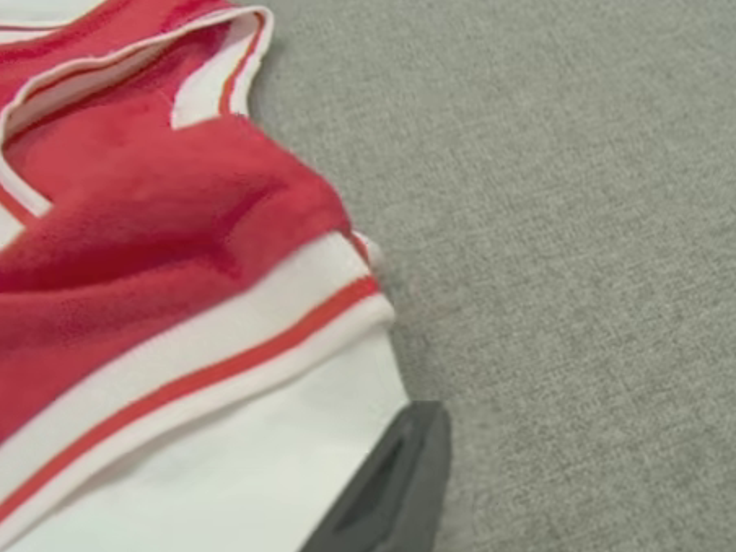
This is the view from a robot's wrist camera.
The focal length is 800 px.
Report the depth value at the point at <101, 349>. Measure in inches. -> Approximately 6.1 inches.
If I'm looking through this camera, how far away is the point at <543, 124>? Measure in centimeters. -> About 20.6 centimeters from the camera.
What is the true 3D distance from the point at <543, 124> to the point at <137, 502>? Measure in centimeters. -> About 12.7 centimeters apart.
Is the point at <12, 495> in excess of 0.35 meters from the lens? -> No.
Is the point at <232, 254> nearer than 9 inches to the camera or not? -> Yes.
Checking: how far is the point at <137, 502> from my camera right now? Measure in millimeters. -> 147 millimeters or so.
